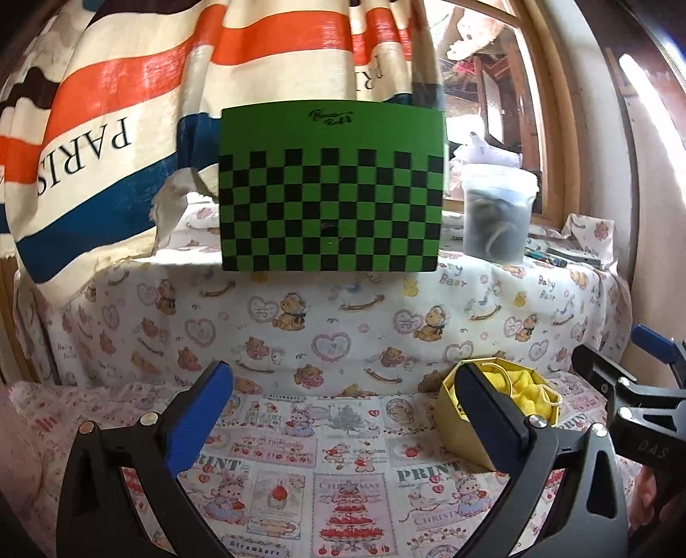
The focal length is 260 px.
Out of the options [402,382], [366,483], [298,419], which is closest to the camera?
[366,483]

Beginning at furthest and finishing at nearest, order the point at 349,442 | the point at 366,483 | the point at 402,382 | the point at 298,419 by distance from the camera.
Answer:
the point at 402,382
the point at 298,419
the point at 349,442
the point at 366,483

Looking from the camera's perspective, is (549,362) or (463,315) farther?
(549,362)

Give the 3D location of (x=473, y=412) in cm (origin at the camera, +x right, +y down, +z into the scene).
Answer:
(5.0, 4.8, 8.3)

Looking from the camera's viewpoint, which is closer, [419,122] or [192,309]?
[419,122]

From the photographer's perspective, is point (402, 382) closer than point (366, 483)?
No

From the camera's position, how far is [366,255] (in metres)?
0.20

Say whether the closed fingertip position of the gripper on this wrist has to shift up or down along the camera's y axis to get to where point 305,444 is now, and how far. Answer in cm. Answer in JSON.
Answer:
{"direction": "down", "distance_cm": 9.8}

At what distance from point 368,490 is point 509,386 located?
0.18 m

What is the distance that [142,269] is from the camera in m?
0.21

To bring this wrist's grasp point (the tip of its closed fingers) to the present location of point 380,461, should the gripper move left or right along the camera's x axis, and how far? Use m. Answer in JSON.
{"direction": "right", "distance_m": 0.031}

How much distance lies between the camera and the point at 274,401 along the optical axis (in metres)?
0.24

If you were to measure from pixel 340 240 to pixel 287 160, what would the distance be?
0.07 meters

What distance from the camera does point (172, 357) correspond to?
0.784ft

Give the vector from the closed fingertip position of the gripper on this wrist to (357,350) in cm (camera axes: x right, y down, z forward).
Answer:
(1.6, 2.6, 11.6)

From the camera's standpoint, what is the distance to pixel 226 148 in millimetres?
163

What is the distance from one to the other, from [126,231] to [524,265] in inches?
16.92

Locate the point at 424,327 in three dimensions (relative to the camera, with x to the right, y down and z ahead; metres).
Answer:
(0.078, 0.039, 0.239)

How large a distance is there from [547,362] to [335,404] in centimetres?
29.0

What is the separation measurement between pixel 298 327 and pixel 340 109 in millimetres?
185

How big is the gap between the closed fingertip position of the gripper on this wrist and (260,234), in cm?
11.1

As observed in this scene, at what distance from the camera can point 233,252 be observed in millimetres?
191

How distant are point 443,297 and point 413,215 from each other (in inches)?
3.43

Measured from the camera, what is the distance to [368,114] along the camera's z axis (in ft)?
0.53

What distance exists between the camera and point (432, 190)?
0.18 m

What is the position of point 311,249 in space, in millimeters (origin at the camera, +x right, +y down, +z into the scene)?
(-22, -28, 193)

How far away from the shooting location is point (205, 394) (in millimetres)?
81
